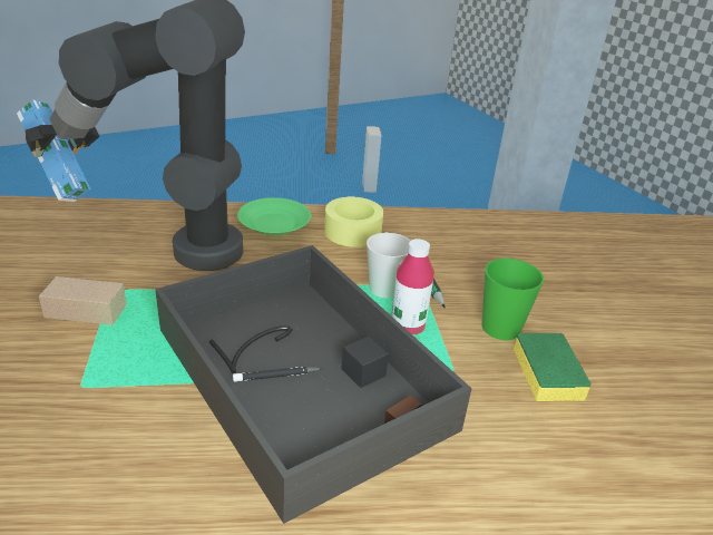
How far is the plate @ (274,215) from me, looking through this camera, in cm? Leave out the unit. 125.3
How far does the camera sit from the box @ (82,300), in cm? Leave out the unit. 92.4
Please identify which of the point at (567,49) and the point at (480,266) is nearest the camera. point at (480,266)
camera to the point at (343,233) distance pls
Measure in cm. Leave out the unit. 117.0
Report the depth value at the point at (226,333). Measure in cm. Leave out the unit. 94.2
